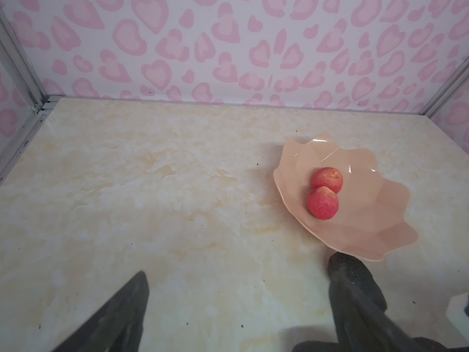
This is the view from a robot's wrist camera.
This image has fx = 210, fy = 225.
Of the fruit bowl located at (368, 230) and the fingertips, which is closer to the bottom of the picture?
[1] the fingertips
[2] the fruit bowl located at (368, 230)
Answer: 1
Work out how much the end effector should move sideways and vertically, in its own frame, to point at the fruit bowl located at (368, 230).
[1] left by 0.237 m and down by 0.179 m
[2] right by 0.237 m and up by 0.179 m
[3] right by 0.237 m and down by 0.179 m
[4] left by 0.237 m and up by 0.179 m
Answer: 3
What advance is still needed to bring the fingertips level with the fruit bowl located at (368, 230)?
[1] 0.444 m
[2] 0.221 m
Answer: 2
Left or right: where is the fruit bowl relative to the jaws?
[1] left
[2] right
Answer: 2
